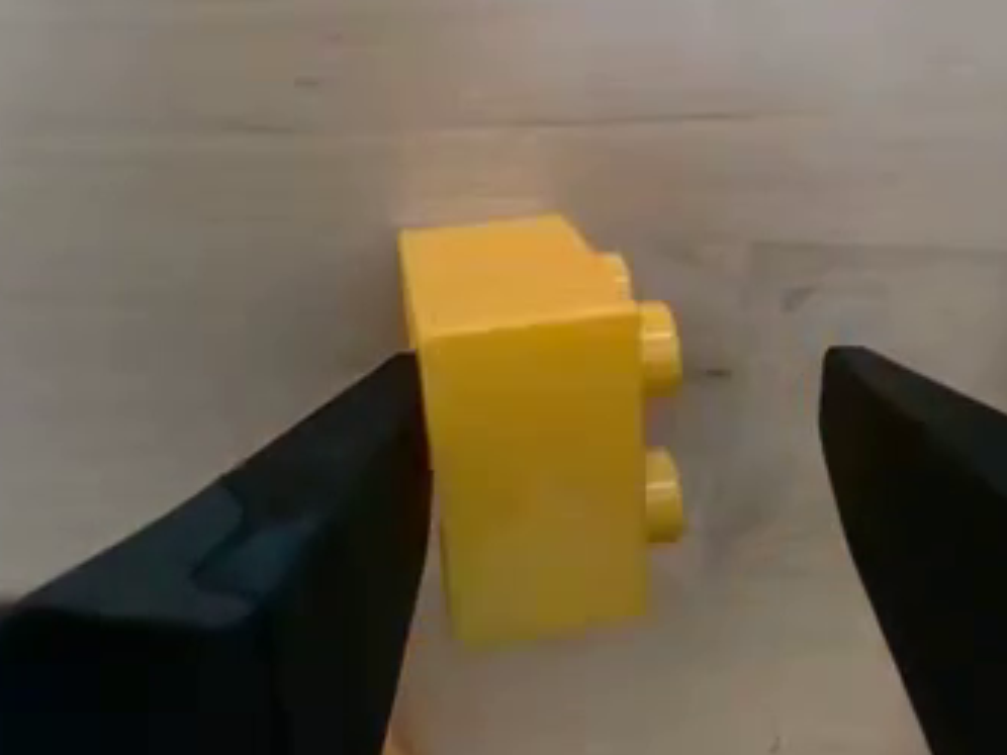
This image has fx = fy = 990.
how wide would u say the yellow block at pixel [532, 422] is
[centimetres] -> 2.0 cm.
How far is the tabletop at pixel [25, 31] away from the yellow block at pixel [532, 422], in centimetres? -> 6.6 cm.
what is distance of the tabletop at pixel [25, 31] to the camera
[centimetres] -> 10.1 cm.
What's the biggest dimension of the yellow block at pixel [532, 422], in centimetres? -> 4.3 cm.
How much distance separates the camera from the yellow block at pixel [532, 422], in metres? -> 0.092 m.
